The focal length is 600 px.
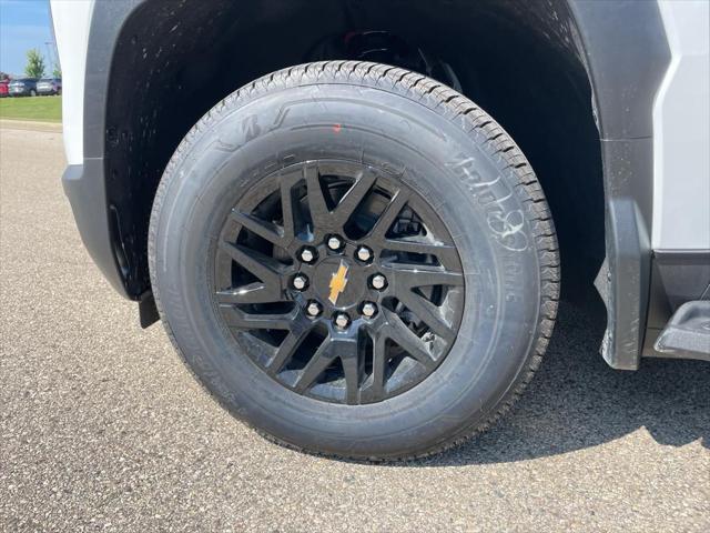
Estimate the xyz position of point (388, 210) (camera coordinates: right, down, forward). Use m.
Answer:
(0.10, -0.16, 1.72)

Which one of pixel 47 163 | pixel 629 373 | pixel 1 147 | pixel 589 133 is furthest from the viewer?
pixel 1 147

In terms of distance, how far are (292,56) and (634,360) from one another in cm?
163

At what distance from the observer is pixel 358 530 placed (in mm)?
1639

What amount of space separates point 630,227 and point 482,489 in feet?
2.83

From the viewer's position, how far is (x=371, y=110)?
1.67 meters

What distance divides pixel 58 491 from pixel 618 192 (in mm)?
1788

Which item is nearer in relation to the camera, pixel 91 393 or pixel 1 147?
pixel 91 393

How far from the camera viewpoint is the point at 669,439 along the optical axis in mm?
2002

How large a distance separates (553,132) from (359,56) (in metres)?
0.77

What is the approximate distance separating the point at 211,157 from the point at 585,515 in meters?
1.47

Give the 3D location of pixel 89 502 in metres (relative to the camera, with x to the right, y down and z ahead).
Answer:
(-0.76, 0.68, 1.73)

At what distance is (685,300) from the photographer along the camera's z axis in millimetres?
1643

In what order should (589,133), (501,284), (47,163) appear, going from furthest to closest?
(47,163), (589,133), (501,284)

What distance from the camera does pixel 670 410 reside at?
216cm

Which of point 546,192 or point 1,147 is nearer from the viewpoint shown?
point 546,192

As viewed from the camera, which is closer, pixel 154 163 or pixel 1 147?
pixel 154 163

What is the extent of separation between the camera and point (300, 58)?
237 centimetres

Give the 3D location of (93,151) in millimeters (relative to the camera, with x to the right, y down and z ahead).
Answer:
(-797, -350, 1841)

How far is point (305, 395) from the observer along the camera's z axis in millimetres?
1878

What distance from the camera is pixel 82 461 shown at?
6.25 ft

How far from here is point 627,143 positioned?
5.00 feet

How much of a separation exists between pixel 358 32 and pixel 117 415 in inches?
64.1
